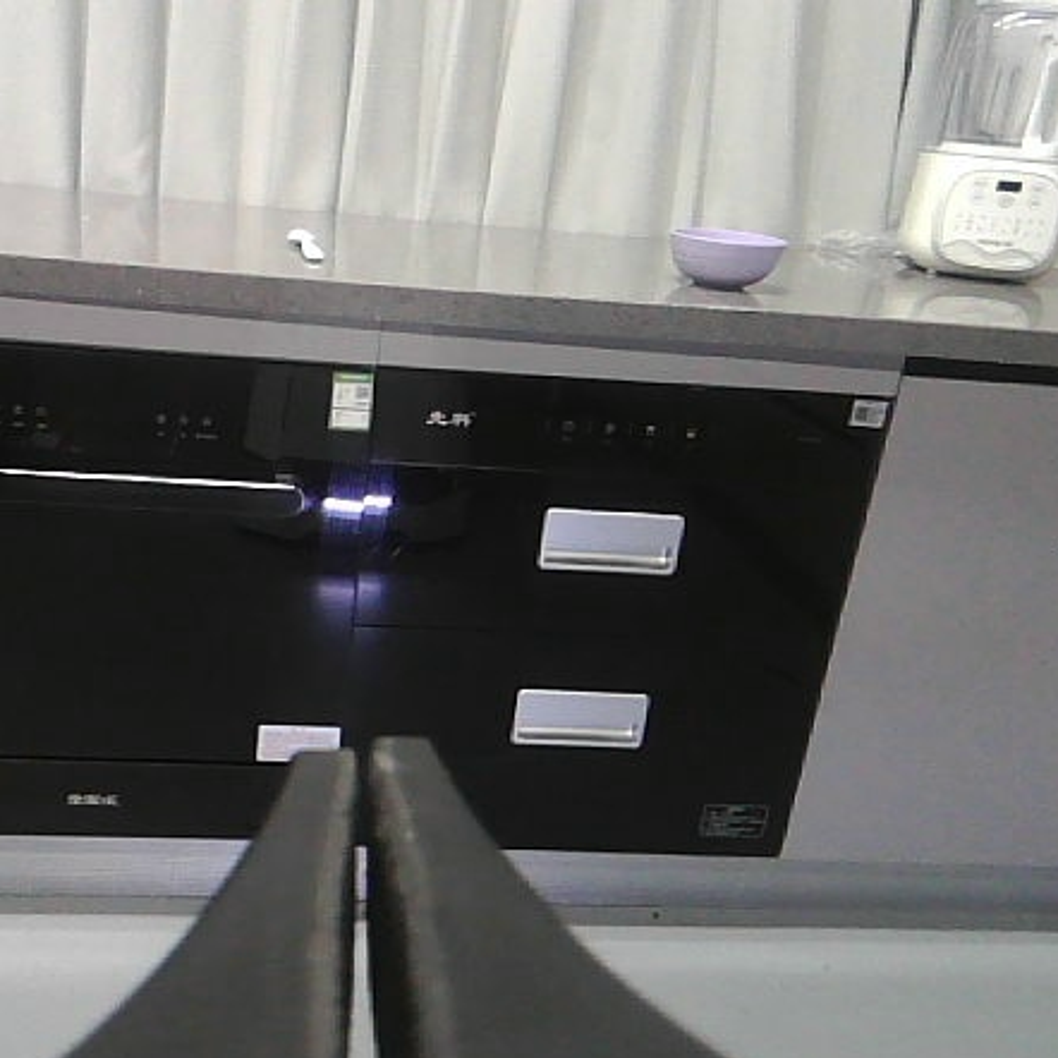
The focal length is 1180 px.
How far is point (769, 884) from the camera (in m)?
1.57
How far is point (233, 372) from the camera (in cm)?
125.6
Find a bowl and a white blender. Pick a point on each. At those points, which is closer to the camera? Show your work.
Bowl: pixel (719, 257), depth ≈ 133.6 cm
White blender: pixel (989, 197), depth ≈ 160.6 cm
Comparison: 133.6 < 160.6
Closer: bowl
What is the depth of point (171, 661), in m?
1.37
